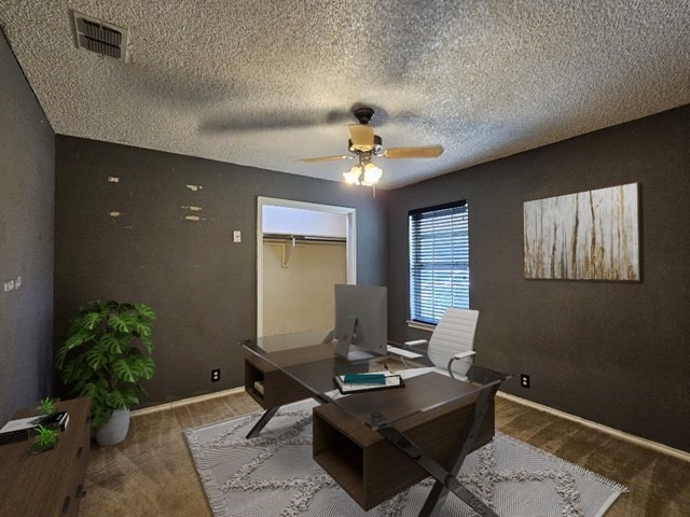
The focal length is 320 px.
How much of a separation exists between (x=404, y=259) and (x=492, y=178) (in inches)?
59.0

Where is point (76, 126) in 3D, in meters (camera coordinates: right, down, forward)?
(-2.08, -1.02, 2.50)

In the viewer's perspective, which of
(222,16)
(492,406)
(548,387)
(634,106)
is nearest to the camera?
(222,16)

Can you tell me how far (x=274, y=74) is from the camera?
1.83 metres

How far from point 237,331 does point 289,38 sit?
2.72 meters

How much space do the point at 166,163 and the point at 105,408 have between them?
210 cm

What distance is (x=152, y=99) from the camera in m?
2.10

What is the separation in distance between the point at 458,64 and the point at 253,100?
1.27 m

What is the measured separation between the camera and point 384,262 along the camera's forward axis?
4.57m

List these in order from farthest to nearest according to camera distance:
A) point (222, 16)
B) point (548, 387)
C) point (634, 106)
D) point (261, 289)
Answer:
point (261, 289) → point (548, 387) → point (634, 106) → point (222, 16)

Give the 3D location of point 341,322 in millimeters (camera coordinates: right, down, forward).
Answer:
(-26, 436, 2203)

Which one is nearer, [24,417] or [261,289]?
[24,417]

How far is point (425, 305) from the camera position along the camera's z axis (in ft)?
13.6

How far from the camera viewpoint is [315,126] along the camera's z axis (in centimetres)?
251

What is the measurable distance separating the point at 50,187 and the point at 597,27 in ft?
11.7

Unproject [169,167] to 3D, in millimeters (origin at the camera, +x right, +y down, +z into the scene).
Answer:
(-1658, -862, 3068)

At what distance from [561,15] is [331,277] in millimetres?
4000

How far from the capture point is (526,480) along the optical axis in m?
1.92

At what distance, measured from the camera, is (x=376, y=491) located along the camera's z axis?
1359 millimetres

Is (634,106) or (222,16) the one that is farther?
(634,106)

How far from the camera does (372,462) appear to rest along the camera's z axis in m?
1.34

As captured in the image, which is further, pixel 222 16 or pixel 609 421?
pixel 609 421

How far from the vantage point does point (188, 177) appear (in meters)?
3.16
